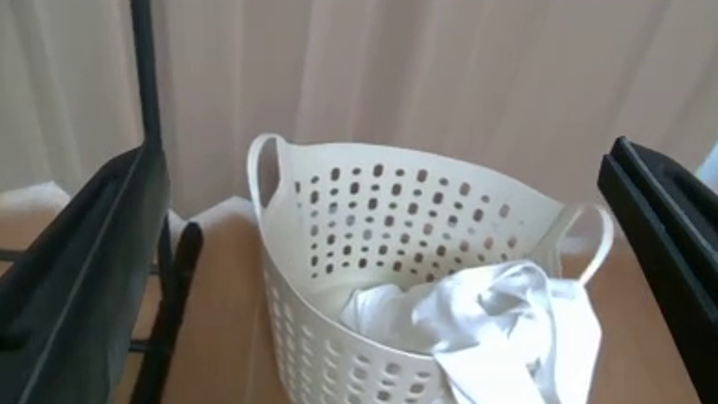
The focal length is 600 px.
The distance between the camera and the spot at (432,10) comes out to 93.9 cm.
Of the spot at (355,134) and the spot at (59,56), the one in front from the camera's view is the spot at (59,56).
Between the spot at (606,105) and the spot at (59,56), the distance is 95.7 cm.
